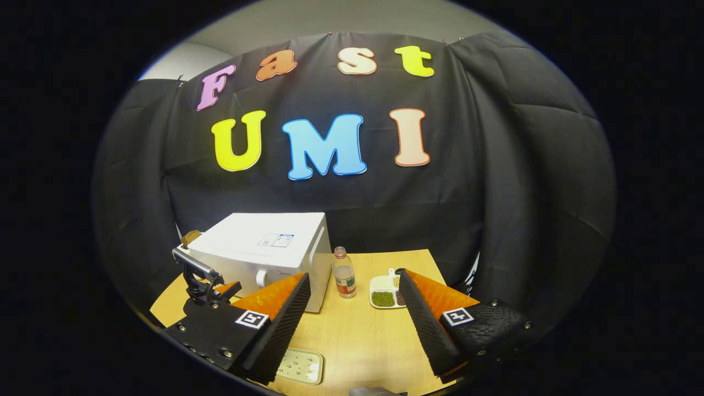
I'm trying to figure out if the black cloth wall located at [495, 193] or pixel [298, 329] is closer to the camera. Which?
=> pixel [298, 329]
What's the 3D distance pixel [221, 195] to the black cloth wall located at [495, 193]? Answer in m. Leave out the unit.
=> 1.27
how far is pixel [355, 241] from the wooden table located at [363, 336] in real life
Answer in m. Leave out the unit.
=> 0.50
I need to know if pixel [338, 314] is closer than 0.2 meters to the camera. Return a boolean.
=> False
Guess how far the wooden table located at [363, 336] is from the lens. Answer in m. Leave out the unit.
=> 0.33
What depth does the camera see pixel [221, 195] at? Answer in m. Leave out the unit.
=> 0.72
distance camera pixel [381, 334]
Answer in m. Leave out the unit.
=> 0.33
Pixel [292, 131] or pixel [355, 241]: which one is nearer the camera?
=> pixel [292, 131]
